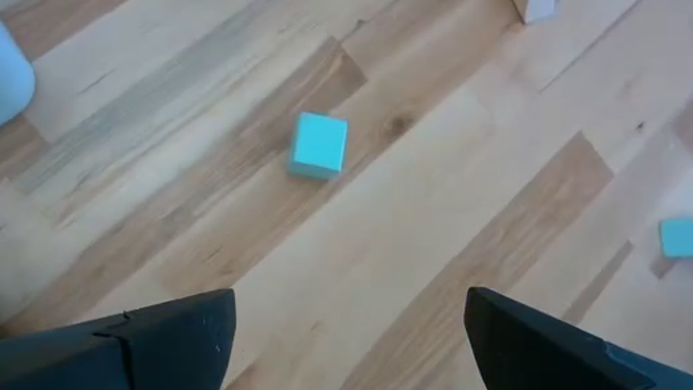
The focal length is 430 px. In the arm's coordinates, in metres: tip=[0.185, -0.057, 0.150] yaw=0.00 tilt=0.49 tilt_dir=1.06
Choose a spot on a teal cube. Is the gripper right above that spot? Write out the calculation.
Teal cube: pixel (317, 155)
Where the gripper would land: (262, 285)
Offset right in the picture ≈ 0.027 m
Offset up in the picture ≈ 0.076 m
Picture right, in the arm's axes = (cos(yaw), sin(yaw)) = (cos(0.00), sin(0.00)) = (1.000, 0.000)
Picture up, in the arm's axes = (-sin(yaw), cos(yaw)) = (0.000, 1.000)
Move = offset right * picture right + offset up * picture up = 0.027 * (1.000, 0.000) + 0.076 * (0.000, 1.000) = (0.027, 0.076) m
New position = tip + move = (0.185, -0.057) + (0.027, 0.076) = (0.212, 0.019) m
Length of the move = sqrt(0.027^2 + 0.076^2) = 0.081 m
Lined up (within 0.02 m)? 0.081 >= 0.02, so no
